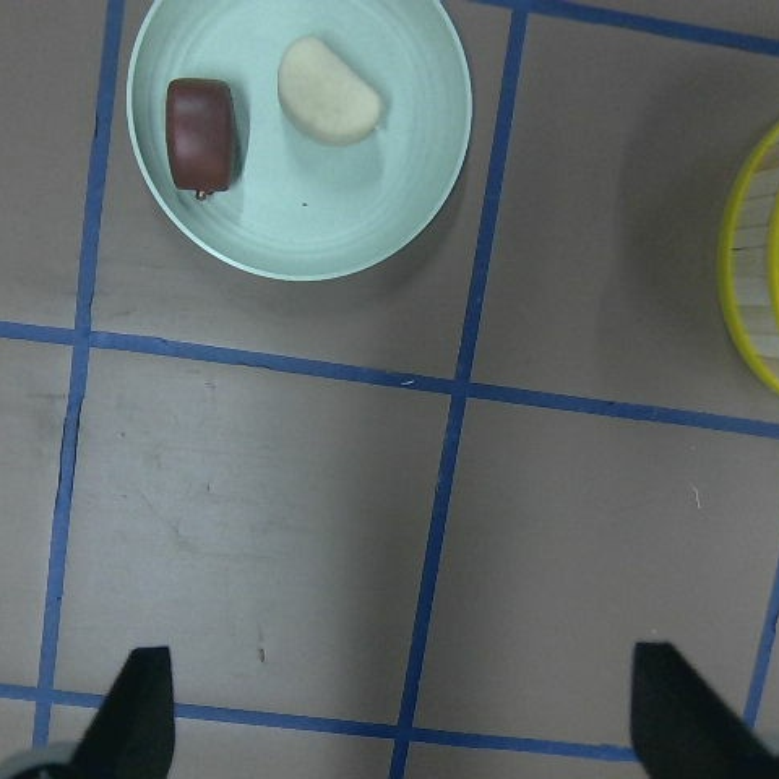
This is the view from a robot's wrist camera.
Q1. Wrist camera view: which way, up or down, to aim the gripper at the buns?
1: down 2: up
A1. 2

Q2. What's the left-right separation from the fingertips to the buns, in mm?
A2. 18 mm to the left

Q3. What is the forward (approach-axis) distance from the jaw tips to the buns?
1: 299 mm 2: 177 mm
A3. 1

